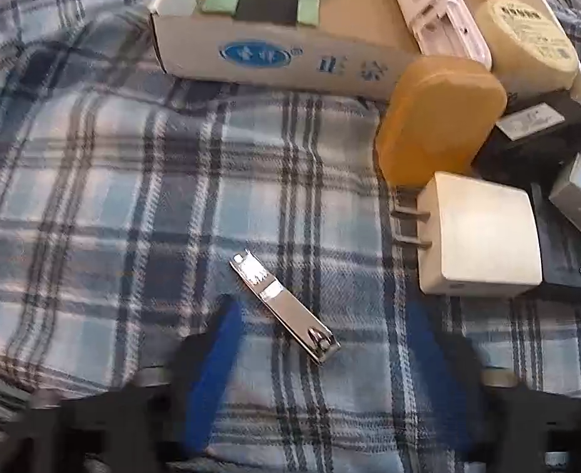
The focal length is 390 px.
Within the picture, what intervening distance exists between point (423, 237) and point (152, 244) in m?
0.107

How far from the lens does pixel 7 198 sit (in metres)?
0.142

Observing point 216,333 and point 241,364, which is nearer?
point 216,333

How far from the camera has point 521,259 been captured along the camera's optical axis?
0.435 ft

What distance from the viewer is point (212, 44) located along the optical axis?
151mm

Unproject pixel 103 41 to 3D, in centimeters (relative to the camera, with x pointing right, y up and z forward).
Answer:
(-10.6, 10.4, 17.4)

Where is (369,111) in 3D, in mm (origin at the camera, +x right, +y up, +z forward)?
(35, 56, 162)

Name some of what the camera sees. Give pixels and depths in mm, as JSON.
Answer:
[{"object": "cardboard box", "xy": [262, 56], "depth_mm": 155}, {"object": "black box", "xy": [539, 140], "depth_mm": 138}, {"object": "round cream tin", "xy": [525, 37], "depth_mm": 154}, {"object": "plaid cloth", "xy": [75, 169], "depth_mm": 151}, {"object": "steel nail clipper", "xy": [285, 308], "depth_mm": 134}, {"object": "orange case", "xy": [439, 118], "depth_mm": 129}]

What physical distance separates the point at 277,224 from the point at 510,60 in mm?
142

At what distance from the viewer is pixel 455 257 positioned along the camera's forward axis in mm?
131

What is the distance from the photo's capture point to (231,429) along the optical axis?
0.117m

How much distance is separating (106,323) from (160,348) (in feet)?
0.075

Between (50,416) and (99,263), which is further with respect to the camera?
(99,263)

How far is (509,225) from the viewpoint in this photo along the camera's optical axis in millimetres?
138

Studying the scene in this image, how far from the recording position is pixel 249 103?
0.539 feet

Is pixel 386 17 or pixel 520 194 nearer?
pixel 520 194

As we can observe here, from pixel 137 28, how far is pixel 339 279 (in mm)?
170

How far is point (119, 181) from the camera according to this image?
151 mm
